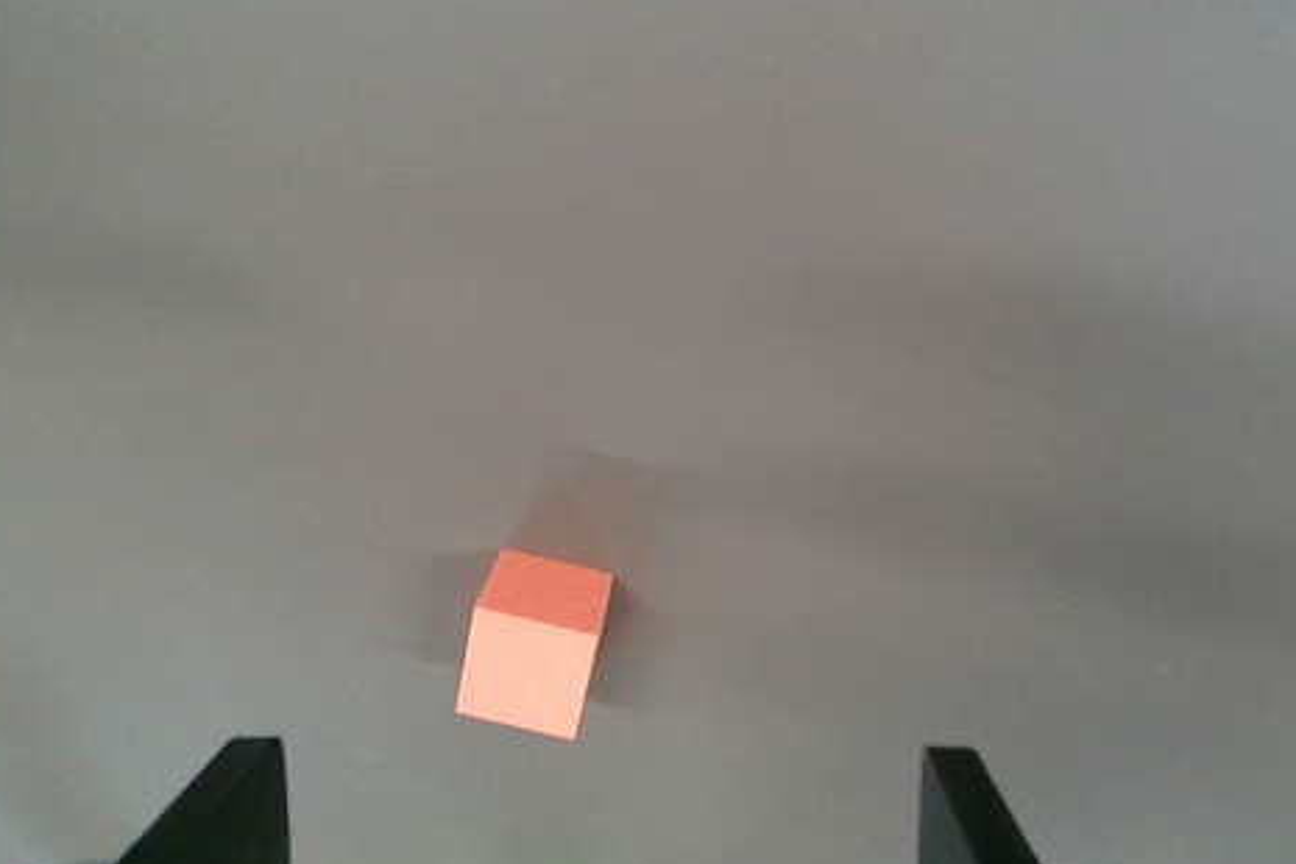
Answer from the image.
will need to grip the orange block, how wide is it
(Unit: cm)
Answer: Best guess: 6.4 centimetres.
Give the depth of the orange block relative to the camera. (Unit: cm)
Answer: Depth: 51.4 centimetres.
